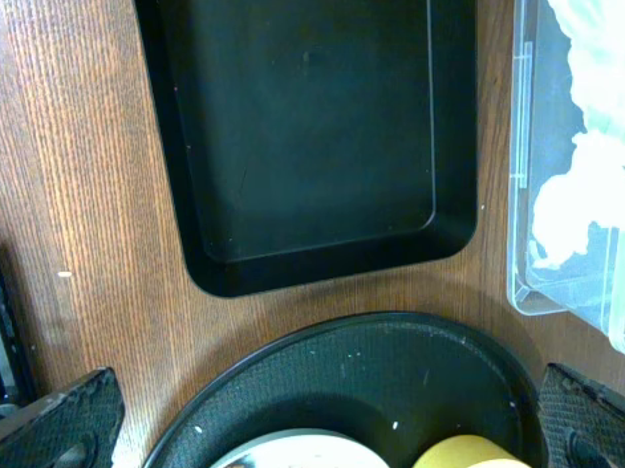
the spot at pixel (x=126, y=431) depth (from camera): 311 mm
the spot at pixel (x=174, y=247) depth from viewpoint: 288 mm
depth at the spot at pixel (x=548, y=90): 313 mm
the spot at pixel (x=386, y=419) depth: 355 mm
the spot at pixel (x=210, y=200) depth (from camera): 283 mm
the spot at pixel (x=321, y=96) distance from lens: 282 mm
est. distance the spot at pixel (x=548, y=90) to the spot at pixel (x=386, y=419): 290 mm
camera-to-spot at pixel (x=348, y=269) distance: 292 mm
